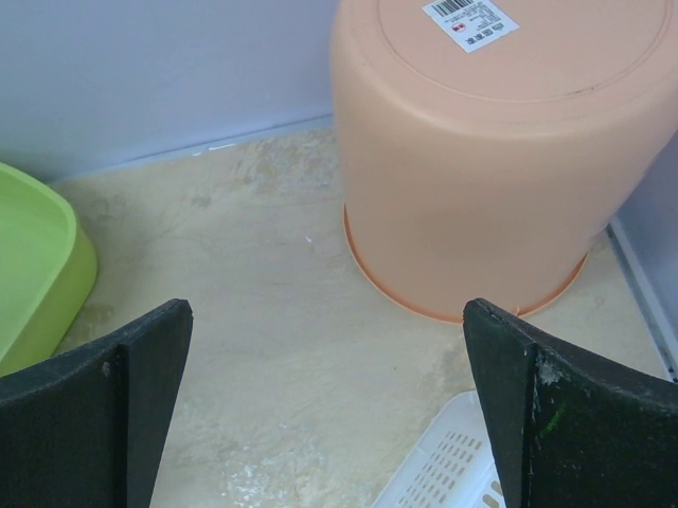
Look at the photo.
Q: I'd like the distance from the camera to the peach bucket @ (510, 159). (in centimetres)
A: 22.4 centimetres
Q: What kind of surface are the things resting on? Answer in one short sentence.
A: They are on a flat beige surface with some stains and worn marks.
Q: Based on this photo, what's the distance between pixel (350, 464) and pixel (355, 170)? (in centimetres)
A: 24.7 centimetres
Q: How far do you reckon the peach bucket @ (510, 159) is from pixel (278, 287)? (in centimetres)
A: 28.8 centimetres
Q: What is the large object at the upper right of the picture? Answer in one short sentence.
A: It is a peach plastic bucket turned upside down.
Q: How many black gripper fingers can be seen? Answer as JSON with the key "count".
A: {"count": 2}
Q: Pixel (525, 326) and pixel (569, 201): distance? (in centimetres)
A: 16.6 centimetres
